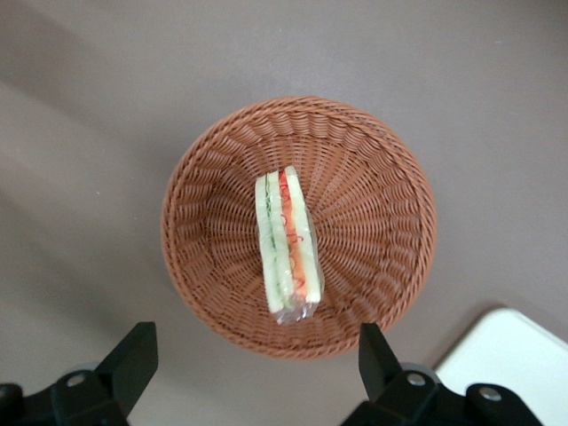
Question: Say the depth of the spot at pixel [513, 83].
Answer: 0.374 m

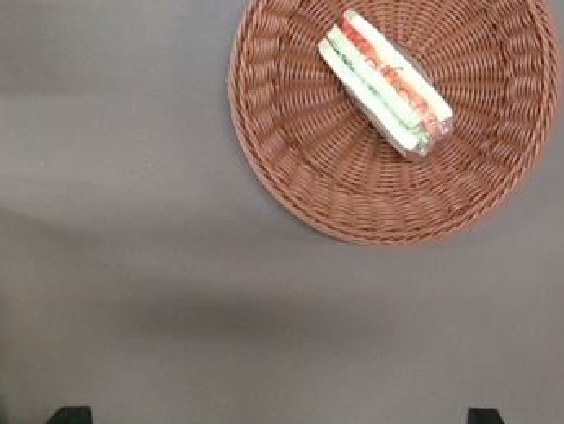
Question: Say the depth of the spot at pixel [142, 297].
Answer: 0.661 m

